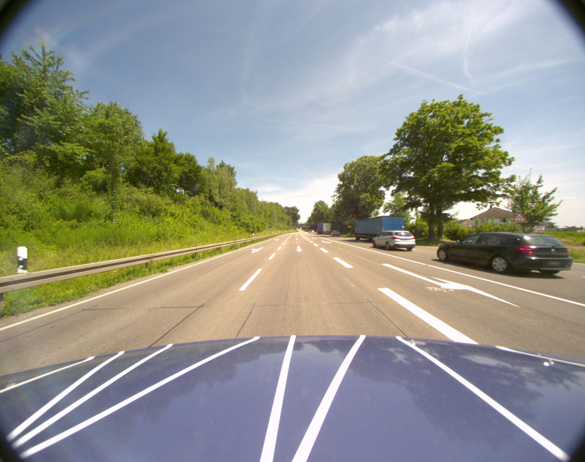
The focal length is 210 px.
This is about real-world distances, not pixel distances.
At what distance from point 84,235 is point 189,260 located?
5634mm

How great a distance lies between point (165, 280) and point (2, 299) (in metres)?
3.69

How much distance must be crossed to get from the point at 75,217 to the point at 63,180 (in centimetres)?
511

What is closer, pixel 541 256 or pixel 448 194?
pixel 541 256

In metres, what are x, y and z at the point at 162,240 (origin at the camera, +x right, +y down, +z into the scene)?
(-10.22, 0.56, 16.02)

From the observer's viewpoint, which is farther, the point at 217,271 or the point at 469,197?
the point at 469,197

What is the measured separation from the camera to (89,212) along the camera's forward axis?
15363 millimetres

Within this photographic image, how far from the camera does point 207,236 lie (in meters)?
24.5

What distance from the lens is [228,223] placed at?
4119cm

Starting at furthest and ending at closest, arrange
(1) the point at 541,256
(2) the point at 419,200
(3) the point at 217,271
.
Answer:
1. (2) the point at 419,200
2. (3) the point at 217,271
3. (1) the point at 541,256

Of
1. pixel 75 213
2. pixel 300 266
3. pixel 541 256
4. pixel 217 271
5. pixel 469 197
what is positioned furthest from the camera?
pixel 469 197

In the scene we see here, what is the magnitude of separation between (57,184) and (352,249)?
911 inches

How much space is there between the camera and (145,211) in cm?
1978

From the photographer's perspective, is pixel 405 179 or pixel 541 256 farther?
pixel 405 179

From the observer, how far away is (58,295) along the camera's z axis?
5.96 meters

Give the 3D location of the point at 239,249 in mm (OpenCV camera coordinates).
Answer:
(-5082, 1561, 19352)

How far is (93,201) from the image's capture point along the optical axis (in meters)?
17.0

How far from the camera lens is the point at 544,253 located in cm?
582

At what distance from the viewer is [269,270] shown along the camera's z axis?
880cm

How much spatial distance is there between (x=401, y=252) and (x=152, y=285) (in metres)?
14.3

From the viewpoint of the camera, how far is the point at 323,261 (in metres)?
10.7

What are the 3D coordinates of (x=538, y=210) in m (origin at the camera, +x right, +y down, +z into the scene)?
(20.56, -1.89, 17.25)

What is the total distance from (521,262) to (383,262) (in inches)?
177
